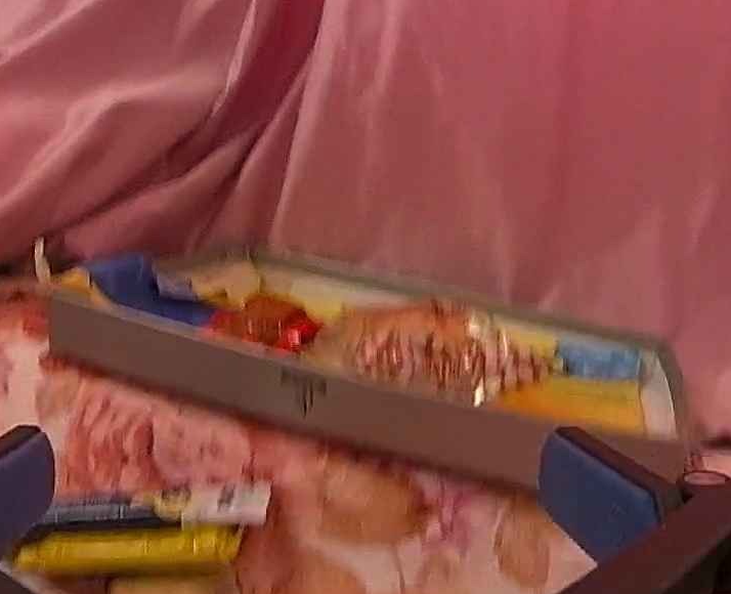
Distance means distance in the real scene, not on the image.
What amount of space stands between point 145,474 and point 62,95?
12.92 inches

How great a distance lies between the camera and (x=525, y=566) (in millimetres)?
327

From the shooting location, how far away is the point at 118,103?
52.4 centimetres

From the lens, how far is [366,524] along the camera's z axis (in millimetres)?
347

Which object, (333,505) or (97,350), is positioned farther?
(97,350)

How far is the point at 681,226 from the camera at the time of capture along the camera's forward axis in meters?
0.557

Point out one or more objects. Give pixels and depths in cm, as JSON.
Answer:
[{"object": "yellow bar", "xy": [127, 547], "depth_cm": 31.2}]

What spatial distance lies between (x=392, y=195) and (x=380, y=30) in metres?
0.126

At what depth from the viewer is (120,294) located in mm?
452

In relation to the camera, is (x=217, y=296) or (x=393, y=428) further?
(x=217, y=296)

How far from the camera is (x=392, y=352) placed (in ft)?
1.224

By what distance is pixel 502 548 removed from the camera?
33.2 centimetres

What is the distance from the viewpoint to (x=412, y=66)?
538 mm

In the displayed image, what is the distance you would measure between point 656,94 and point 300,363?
37.6 cm

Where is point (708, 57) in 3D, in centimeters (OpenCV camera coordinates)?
(27.8, -18.5, 54.0)

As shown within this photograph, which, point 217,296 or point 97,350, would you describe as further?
point 217,296

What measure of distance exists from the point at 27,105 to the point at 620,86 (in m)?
0.455

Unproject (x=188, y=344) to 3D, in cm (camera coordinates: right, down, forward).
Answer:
(-8.6, 2.4, 36.4)
